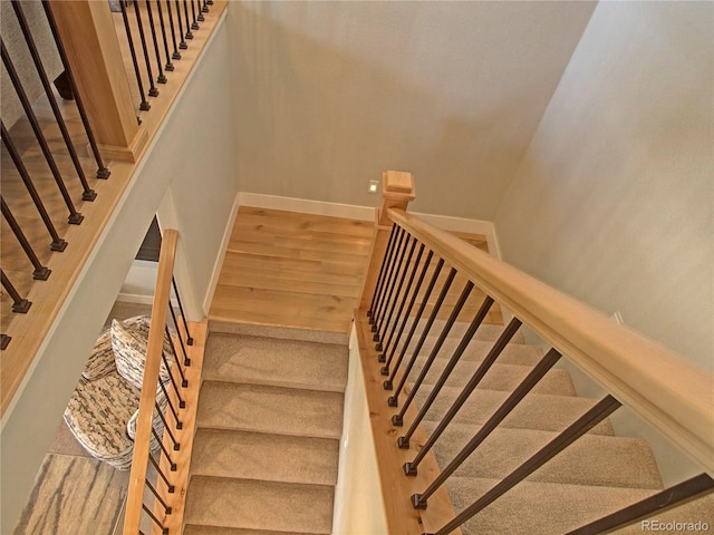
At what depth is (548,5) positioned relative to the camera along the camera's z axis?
2.79 meters

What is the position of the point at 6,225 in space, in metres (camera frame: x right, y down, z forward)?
(-0.94, -0.11, 1.25)

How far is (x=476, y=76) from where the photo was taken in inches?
123

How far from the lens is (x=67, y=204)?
1271mm

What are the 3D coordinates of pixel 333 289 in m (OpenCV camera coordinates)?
(-0.18, 0.16, 3.43)

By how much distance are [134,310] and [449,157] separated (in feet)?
9.69

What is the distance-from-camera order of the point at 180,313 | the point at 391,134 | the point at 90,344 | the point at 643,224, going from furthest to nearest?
the point at 391,134 → the point at 180,313 → the point at 643,224 → the point at 90,344

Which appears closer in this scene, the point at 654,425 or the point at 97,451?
the point at 654,425

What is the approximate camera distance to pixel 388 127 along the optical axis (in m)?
3.42

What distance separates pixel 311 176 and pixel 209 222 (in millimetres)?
1053

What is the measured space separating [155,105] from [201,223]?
3.58 ft

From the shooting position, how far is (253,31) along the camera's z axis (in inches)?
116

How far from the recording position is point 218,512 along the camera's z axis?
9.20ft

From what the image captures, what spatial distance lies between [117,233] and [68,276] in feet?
1.21

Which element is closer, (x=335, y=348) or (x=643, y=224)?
(x=643, y=224)

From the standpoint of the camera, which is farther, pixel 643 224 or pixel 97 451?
pixel 97 451

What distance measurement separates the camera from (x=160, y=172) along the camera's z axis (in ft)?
6.25

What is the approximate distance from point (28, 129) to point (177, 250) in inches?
37.5

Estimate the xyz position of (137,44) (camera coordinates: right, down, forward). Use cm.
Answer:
(-96, -98, 203)

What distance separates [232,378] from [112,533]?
140 cm

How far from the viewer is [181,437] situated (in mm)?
2736

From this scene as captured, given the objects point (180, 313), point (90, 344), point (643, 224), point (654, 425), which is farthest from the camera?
point (180, 313)

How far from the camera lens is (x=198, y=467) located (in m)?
2.81
